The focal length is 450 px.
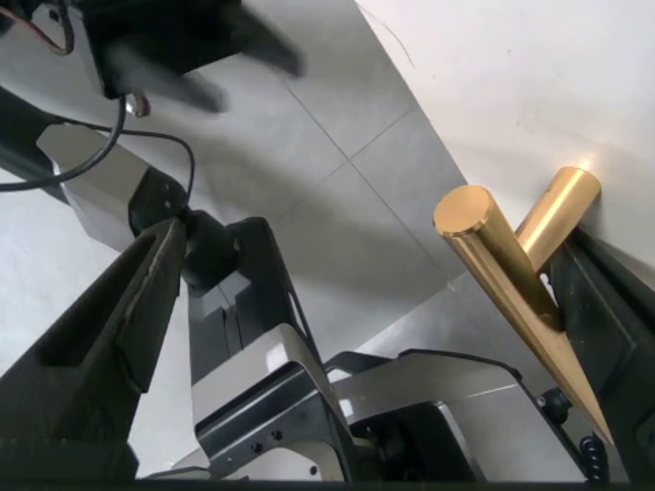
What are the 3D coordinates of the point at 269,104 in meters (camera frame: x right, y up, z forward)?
(-0.078, 0.189, 0.598)

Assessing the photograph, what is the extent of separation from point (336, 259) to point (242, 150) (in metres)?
0.28

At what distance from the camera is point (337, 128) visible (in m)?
0.64

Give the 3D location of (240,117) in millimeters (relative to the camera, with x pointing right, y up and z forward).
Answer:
(-117, 173, 607)

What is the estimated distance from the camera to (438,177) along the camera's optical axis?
74.5cm

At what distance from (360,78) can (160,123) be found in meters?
0.27

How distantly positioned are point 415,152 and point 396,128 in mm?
58

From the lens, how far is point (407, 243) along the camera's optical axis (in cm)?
82.8

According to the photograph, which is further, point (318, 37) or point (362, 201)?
point (362, 201)

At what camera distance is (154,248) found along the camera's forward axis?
11.6cm

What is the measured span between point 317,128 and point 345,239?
0.751ft

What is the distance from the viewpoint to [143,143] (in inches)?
23.89

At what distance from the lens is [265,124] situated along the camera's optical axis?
2.030 ft

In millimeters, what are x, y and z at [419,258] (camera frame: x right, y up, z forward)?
(176, -25, 862)

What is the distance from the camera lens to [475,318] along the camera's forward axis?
0.86 metres

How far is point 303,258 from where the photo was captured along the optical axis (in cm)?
80.8

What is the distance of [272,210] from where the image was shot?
0.73 meters

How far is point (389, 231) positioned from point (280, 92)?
32.7 centimetres

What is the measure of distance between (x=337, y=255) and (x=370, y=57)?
367 mm
